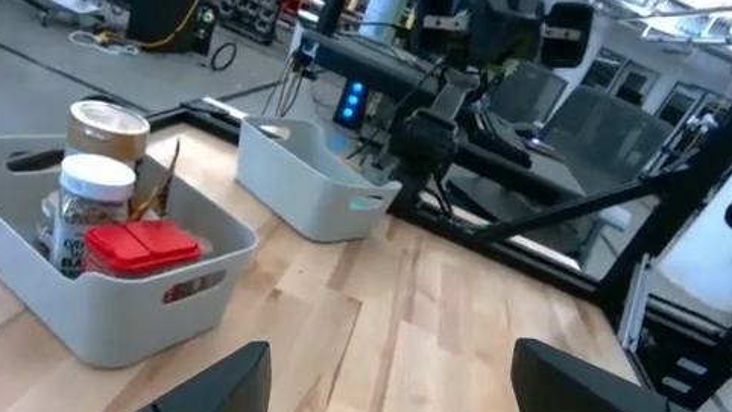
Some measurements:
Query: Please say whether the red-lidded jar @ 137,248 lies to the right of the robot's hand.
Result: no
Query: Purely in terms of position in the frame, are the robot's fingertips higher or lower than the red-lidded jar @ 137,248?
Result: lower
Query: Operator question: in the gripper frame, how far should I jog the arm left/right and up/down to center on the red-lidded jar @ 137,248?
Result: 144 mm left and 35 mm down
